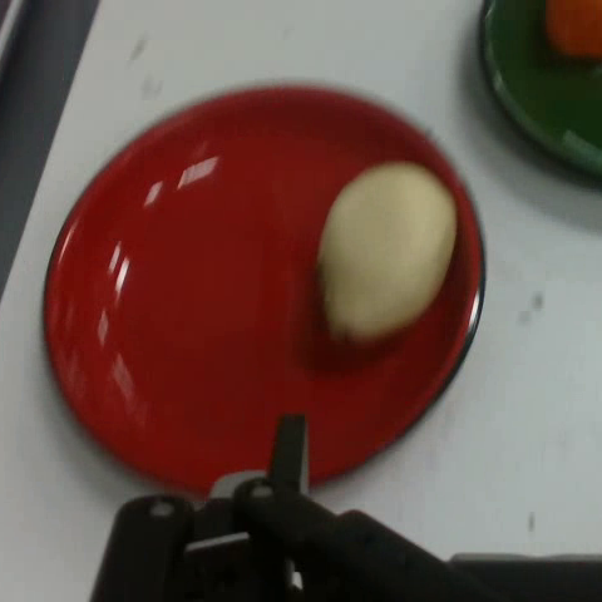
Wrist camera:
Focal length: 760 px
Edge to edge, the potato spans 6.8 centimetres.
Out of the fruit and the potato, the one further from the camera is the fruit.
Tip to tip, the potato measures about 10.0 centimetres.
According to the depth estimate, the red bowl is 45.0 centimetres from the camera.
